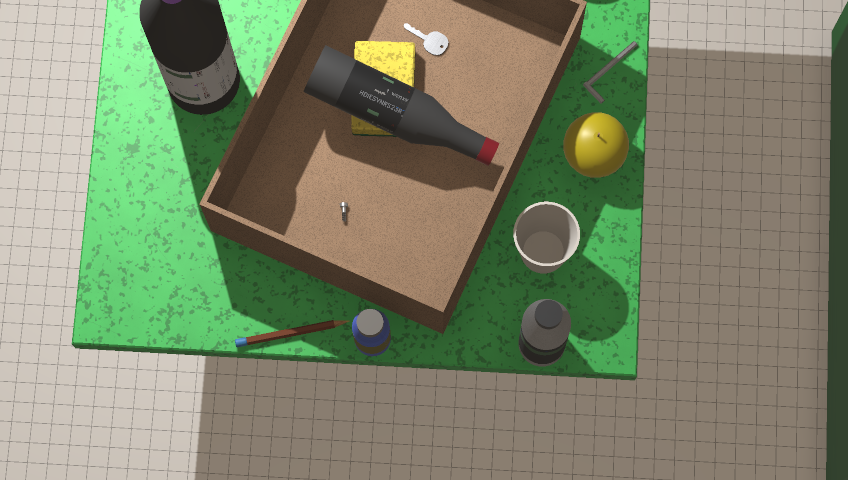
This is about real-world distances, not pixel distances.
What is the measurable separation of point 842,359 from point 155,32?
1302mm

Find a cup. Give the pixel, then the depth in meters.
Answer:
(546,236), 2.437 meters

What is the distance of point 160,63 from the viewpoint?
7.668 feet

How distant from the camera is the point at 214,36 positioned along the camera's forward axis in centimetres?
227.6

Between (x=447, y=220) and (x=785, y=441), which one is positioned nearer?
(x=447, y=220)

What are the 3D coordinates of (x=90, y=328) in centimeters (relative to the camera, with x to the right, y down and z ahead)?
(-38.8, 10.3, 241.8)

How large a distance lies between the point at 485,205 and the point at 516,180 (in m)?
0.05

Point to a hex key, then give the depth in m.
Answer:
(605,70), 2.484 m

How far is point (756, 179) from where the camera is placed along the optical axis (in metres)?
3.29

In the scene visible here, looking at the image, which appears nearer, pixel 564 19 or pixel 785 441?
pixel 564 19

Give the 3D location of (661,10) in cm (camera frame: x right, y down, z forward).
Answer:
(38.4, -37.1, 335.7)

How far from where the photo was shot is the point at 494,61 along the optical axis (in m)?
2.49

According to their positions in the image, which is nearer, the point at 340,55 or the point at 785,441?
the point at 340,55

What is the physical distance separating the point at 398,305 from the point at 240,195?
0.24 metres

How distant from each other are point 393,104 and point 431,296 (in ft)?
0.75

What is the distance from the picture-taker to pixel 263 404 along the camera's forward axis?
3.20 m

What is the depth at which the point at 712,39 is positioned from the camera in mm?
3344

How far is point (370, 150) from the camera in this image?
2.47 meters

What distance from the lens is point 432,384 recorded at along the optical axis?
320.9 cm
